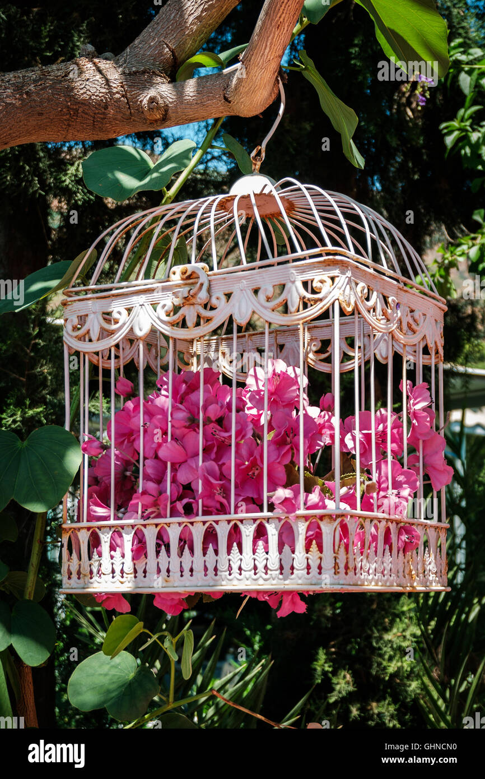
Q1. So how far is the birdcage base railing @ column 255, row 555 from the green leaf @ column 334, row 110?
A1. 39.3 cm

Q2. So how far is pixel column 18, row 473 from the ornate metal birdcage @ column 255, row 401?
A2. 19.1 cm

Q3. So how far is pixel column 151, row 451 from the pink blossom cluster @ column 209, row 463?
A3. 5.5 cm

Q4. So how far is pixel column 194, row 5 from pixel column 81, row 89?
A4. 11.7 cm

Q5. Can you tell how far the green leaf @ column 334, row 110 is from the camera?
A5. 96.5 cm

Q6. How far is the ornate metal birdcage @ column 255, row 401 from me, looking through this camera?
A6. 84.2 cm

